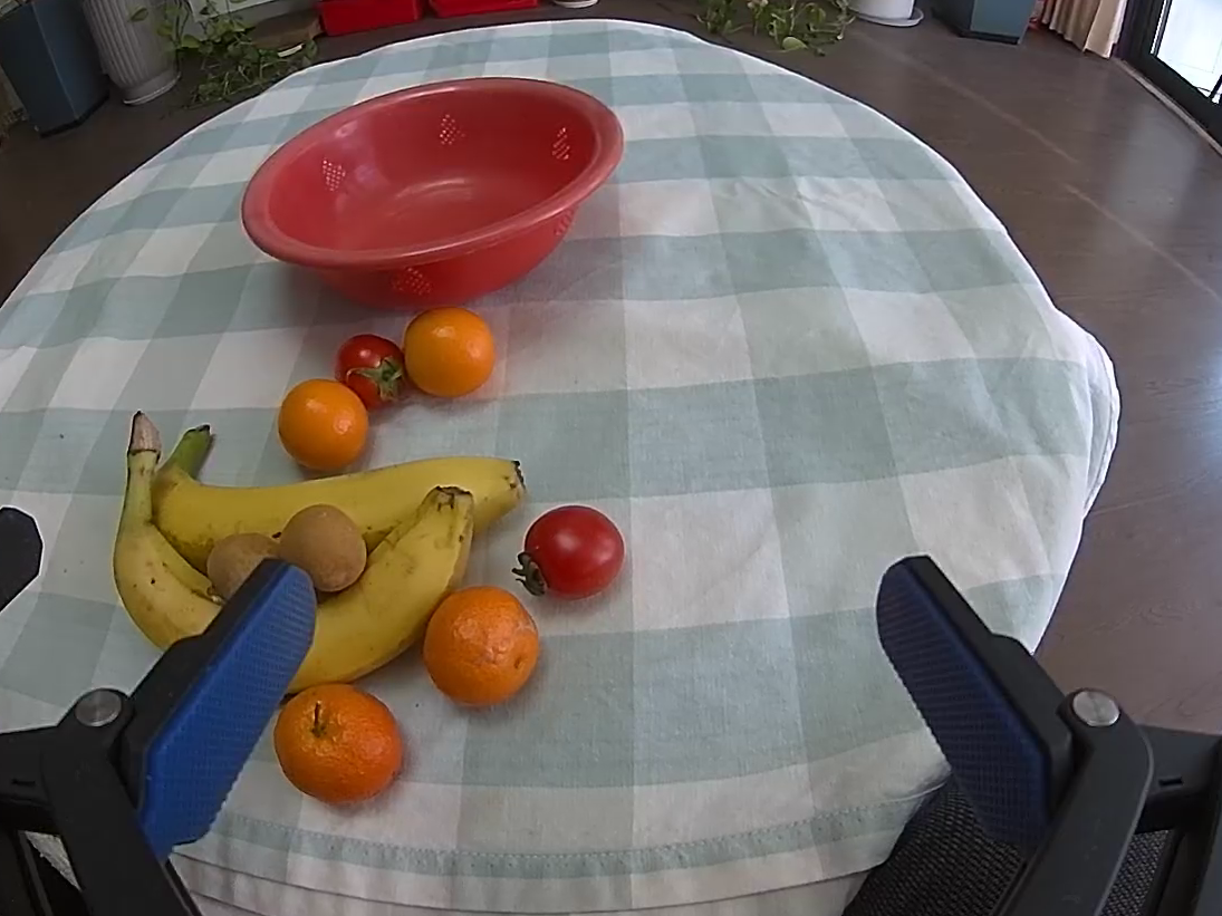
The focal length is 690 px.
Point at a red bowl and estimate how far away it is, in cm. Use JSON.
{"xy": [421, 195], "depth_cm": 39.8}
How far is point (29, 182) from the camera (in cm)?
163.9
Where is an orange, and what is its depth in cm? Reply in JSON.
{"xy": [340, 749], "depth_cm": 16.3}
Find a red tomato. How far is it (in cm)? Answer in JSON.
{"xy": [569, 548], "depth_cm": 21.3}
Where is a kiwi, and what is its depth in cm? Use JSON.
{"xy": [321, 538], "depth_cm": 18.9}
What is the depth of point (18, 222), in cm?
147.2
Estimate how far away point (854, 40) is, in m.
1.751
